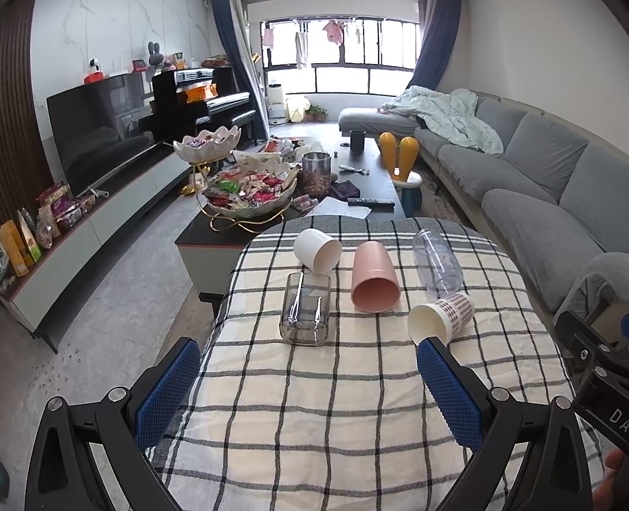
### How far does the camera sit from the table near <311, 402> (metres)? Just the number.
0.29

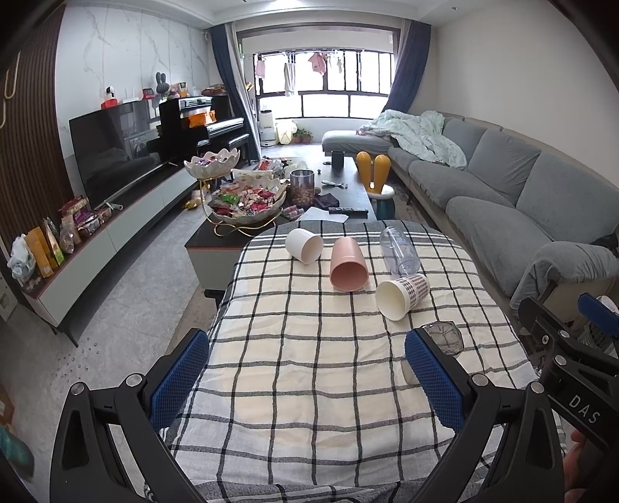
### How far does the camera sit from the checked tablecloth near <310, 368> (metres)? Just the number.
0.34

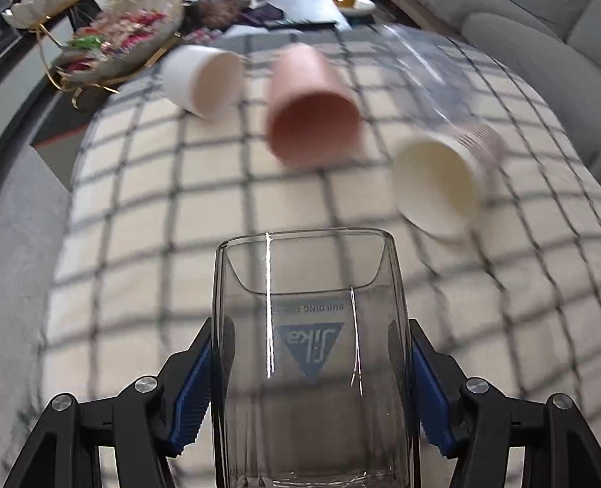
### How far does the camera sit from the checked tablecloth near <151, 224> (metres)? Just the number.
0.23

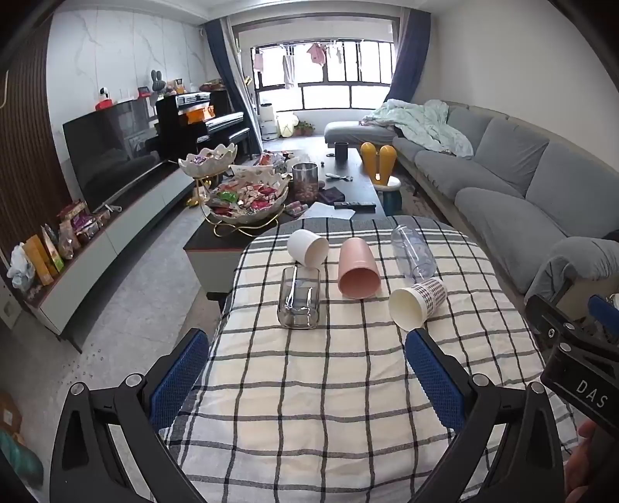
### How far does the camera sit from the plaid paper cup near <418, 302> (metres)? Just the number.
0.32

